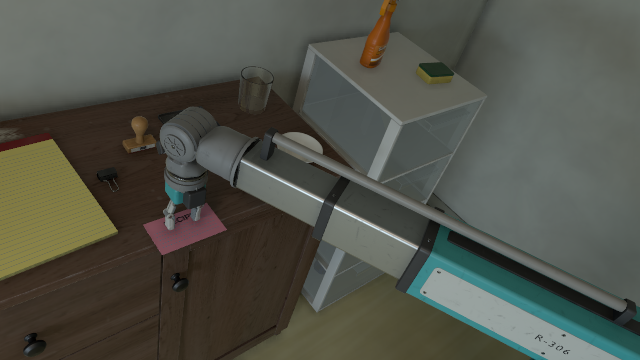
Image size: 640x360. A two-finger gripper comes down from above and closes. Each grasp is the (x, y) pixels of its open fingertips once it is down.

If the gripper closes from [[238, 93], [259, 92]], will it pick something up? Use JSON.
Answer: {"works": false, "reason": "slips"}

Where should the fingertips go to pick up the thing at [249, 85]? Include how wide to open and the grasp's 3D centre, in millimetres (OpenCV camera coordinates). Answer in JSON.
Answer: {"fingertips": [[236, 88], [270, 96]], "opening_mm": 83, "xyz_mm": [-159, -209, 1129]}

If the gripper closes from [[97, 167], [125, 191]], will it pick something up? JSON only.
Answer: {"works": true}

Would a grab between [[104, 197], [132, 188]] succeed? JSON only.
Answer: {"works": false, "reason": "misses"}

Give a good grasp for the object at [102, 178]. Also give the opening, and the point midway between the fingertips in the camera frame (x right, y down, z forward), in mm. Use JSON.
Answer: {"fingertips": [[89, 184], [125, 170]], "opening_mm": 73, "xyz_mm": [-405, -6, 898]}

